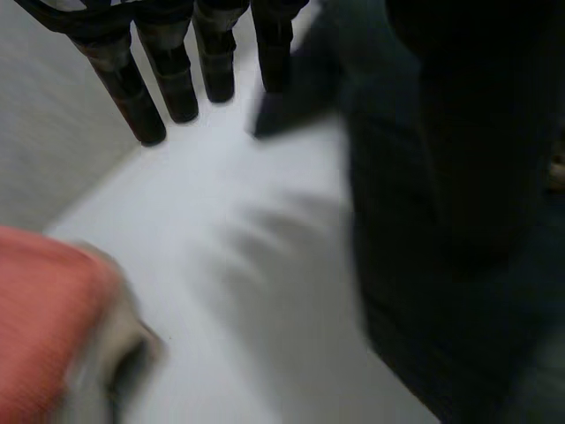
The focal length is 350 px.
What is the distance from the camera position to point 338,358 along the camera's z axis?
14.7 centimetres

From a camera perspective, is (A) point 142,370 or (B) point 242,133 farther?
(B) point 242,133

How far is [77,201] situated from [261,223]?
0.47m

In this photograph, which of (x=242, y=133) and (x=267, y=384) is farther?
(x=242, y=133)

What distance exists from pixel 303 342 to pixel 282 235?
0.250 feet

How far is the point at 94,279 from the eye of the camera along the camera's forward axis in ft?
0.70

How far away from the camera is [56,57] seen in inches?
20.34

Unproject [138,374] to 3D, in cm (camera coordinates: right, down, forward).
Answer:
(-8.1, 8.8, 19.1)

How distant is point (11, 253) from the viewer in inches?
9.30

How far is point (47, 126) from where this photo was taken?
528 mm

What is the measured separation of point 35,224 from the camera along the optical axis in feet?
1.79

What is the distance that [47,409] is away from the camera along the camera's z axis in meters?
0.17

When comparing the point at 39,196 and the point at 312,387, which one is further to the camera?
the point at 39,196

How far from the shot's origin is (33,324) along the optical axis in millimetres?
192

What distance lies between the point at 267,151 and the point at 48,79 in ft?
1.39

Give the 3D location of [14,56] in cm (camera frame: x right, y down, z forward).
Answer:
(-38.2, -22.6, 48.9)

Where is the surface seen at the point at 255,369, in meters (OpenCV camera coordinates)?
(-0.013, 0.073, 0.163)

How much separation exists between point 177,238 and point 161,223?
0.161 ft

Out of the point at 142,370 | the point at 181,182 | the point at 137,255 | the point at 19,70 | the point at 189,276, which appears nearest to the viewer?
the point at 142,370

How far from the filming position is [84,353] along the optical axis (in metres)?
0.19

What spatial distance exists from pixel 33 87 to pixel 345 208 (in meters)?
0.54

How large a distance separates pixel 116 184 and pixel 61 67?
199 mm

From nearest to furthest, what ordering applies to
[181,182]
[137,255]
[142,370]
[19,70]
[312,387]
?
[312,387] → [142,370] → [137,255] → [181,182] → [19,70]
